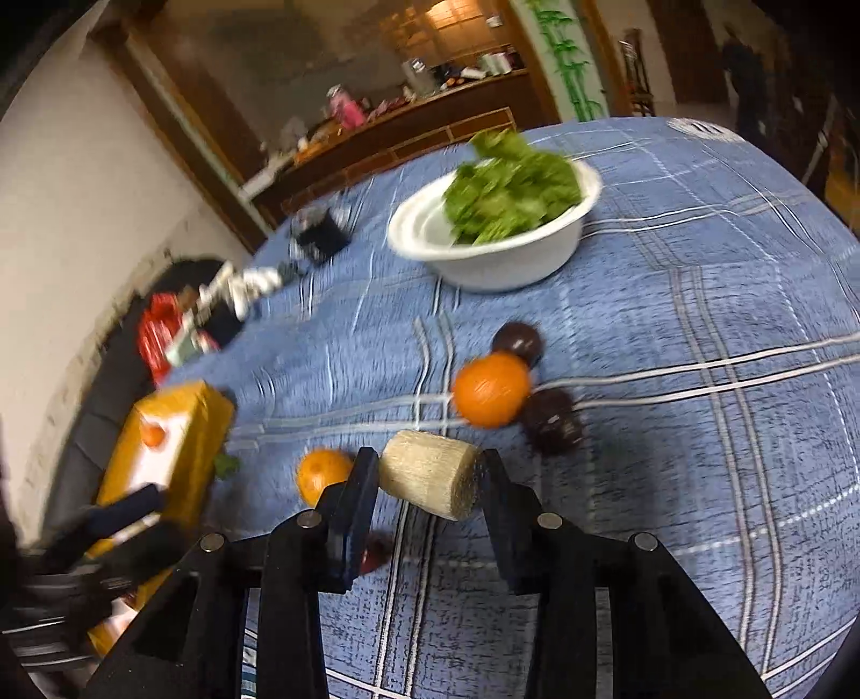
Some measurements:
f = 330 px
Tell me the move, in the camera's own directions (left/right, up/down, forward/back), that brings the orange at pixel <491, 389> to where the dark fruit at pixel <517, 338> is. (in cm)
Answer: Right 1.8 centimeters, up 2.4 centimeters, forward 2.0 centimeters.
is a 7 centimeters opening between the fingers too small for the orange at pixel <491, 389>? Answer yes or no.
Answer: No.
